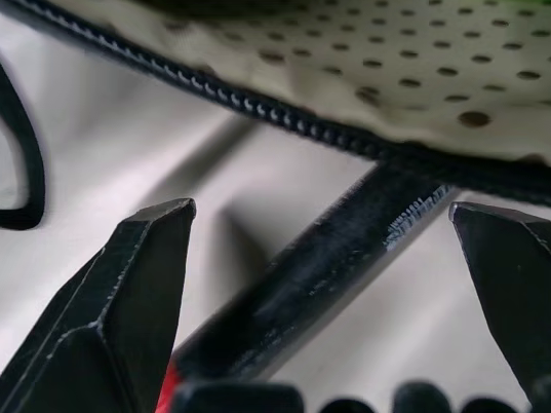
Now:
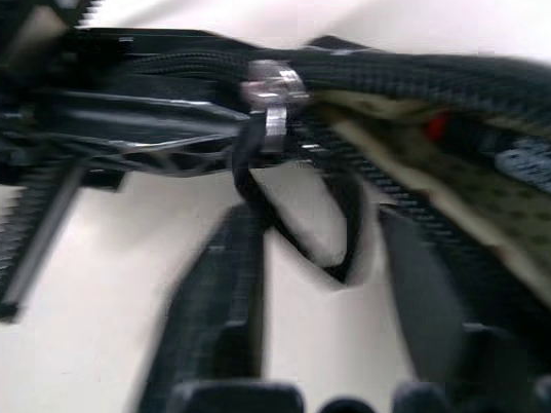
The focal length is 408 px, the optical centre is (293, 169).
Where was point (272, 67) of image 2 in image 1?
out of view
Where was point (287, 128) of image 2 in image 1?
out of view
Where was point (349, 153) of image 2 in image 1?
moved
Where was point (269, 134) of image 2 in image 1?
out of view
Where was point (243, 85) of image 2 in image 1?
out of view
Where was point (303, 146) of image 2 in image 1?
moved
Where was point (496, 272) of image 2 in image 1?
on the gripper
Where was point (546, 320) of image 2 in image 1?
on the gripper
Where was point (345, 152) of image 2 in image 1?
moved
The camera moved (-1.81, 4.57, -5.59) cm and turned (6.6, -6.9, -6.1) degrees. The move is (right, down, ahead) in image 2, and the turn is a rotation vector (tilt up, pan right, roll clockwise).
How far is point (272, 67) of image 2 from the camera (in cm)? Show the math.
In image 1: out of view, so can't triangulate
Estimated depth ≈ 8.5 cm
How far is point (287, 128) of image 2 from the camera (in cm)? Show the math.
In image 1: out of view, so can't triangulate
Estimated depth ≈ 8.1 cm
